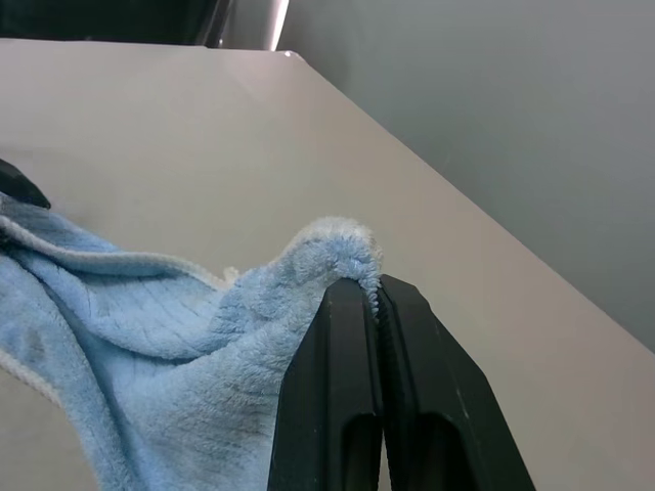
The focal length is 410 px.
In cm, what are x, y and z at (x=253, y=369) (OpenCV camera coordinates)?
(-1.8, 3.3, 10.7)

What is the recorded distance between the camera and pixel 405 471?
64 mm

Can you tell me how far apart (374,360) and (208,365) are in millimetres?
66

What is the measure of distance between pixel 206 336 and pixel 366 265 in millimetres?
87

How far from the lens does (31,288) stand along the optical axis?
0.229 metres

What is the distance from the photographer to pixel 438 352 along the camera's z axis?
0.069 m

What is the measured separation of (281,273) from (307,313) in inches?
0.53

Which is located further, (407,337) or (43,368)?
(43,368)

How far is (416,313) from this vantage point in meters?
0.077

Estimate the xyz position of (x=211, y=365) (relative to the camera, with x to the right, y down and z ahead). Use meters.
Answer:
(-0.032, 0.035, 0.116)

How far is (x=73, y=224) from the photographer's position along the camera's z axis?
302 mm

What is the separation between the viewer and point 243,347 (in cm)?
11.1

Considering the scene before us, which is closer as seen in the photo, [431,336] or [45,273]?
[431,336]

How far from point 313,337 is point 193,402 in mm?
65

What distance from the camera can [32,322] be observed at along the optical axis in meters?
0.215

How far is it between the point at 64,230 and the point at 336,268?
0.867ft

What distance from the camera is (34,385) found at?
0.684 ft

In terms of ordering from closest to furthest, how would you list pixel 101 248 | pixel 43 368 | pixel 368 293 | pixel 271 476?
pixel 271 476 < pixel 368 293 < pixel 43 368 < pixel 101 248

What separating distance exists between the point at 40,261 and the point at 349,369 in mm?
260

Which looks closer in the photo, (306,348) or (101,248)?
(306,348)

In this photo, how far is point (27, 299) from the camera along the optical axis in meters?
0.222

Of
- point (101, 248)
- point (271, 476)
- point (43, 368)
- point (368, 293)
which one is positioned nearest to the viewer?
point (271, 476)

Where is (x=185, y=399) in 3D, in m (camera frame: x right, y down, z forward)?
(-0.041, 0.047, 0.121)
